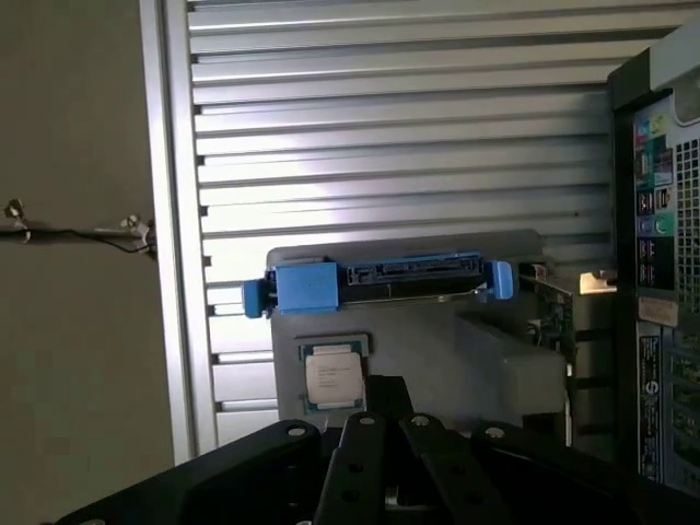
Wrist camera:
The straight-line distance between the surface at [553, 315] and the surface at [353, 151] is 0.186 metres.
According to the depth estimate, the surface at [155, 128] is 0.327 metres from the camera.
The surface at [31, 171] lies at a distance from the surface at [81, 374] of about 0.552 metres.
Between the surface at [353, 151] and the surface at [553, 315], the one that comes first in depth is the surface at [553, 315].
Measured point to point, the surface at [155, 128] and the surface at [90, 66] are 1.024 metres apart.
